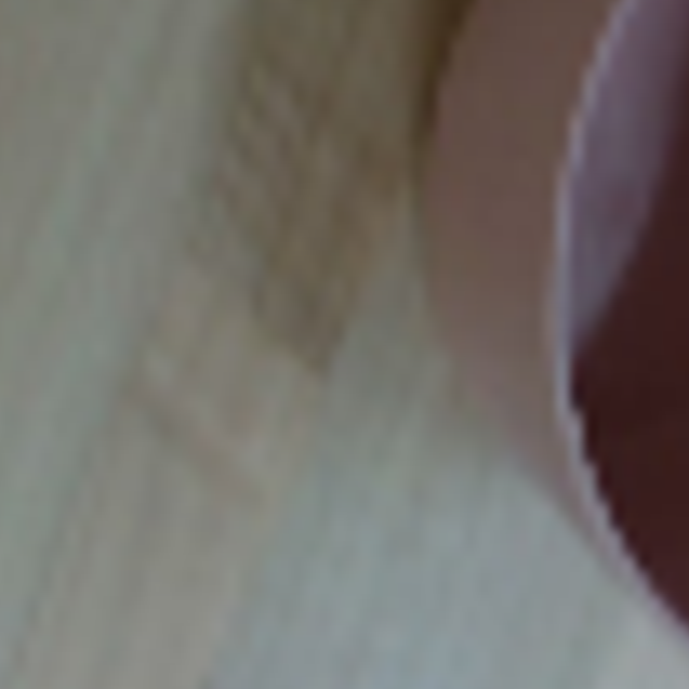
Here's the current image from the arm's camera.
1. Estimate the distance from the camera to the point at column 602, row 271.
31.6 cm
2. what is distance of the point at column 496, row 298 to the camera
25.8 cm
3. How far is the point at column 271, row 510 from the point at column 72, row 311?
4.8 cm
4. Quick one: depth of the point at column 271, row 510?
31.4 cm
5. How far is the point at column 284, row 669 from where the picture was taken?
31.7 cm
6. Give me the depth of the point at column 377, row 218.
31.2 cm
